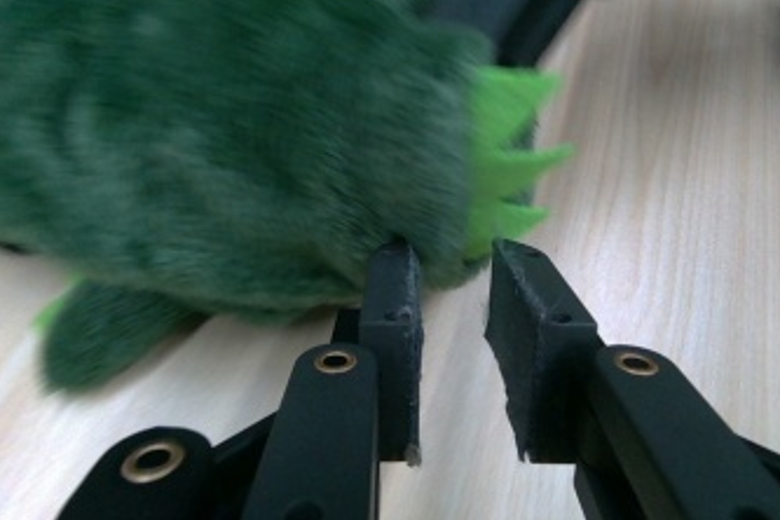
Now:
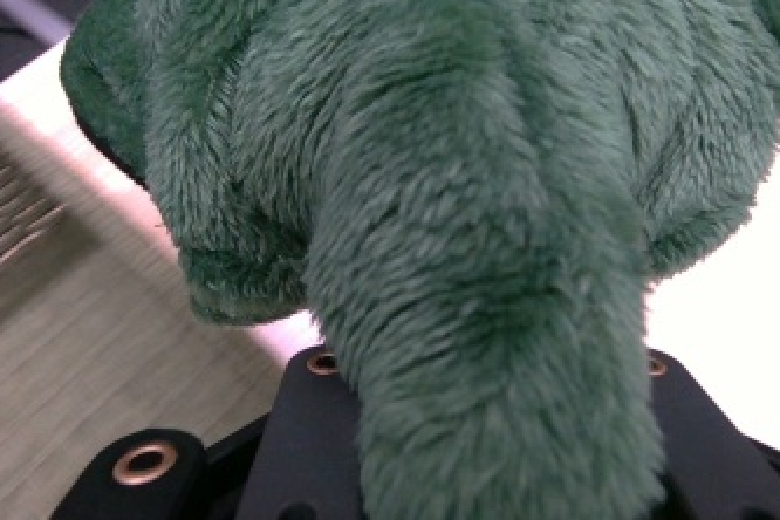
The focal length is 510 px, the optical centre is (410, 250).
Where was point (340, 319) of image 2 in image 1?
moved
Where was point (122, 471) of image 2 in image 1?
on the gripper
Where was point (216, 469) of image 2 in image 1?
on the gripper
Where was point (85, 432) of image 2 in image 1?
out of view
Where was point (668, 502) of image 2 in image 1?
on the gripper
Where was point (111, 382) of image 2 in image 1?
out of view
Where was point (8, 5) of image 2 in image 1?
out of view
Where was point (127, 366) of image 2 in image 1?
out of view
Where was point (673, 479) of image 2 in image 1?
on the gripper
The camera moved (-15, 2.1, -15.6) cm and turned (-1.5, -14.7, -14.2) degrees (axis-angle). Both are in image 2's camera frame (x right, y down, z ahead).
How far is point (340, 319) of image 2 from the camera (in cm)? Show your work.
Match in image 1: it moved, so can't triangulate
Depth by eye ≈ 7.1 cm
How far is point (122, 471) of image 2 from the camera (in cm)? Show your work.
Match in image 1: it moves with the camera, so can't triangulate
Depth by eye ≈ 6.5 cm
